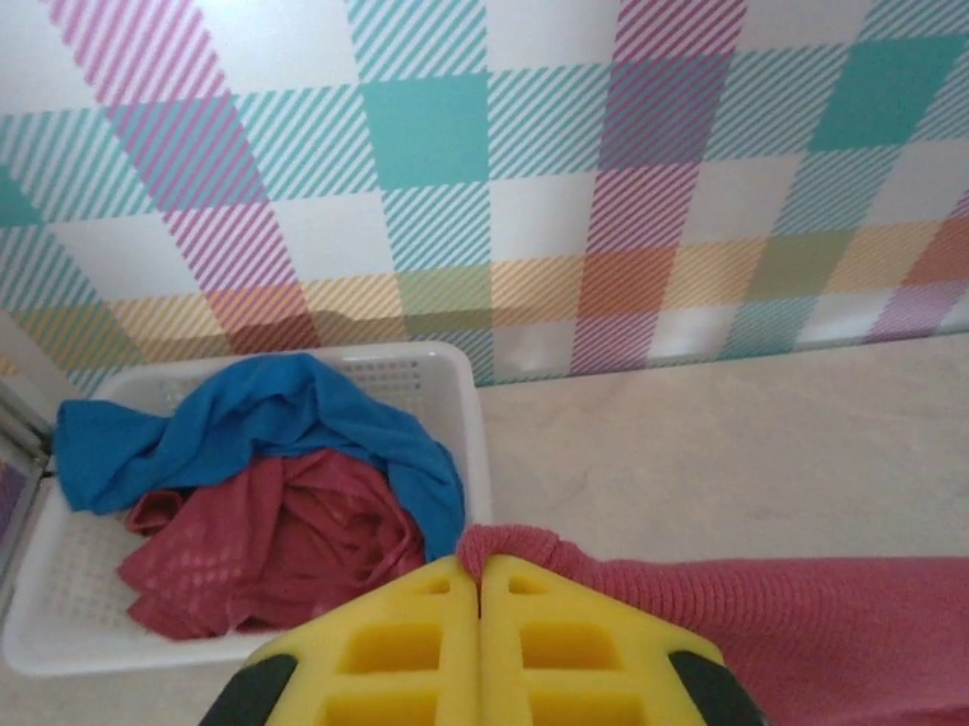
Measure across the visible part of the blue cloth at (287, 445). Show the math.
True size ≈ 34.0 cm
Opposite edges: (59, 413), (455, 469)
Size in the image = √((455 − 59)² + (469 − 413)²) = 400 px
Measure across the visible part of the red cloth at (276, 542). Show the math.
True size ≈ 23.5 cm
Opposite edges: (129, 612), (389, 489)
Size in the image = √((389 − 129)² + (612 − 489)²) = 288 px
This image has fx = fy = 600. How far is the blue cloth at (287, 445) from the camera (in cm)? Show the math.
Distance = focal length × true size ÷ size in the image = 600 × 34.0 ÷ 400 = 51.0 cm
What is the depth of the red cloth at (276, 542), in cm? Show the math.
Distance = focal length × true size ÷ size in the image = 600 × 23.5 ÷ 288 = 49.0 cm
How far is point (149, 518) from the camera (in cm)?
50.5
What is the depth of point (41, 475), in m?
0.64
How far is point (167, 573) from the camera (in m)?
0.49
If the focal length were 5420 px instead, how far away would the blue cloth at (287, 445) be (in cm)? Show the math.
Distance = focal length × true size ÷ size in the image = 5420 × 34.0 ÷ 400 = 460.7 cm
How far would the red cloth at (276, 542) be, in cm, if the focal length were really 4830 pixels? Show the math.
Distance = focal length × true size ÷ size in the image = 4830 × 23.5 ÷ 288 = 394.1 cm
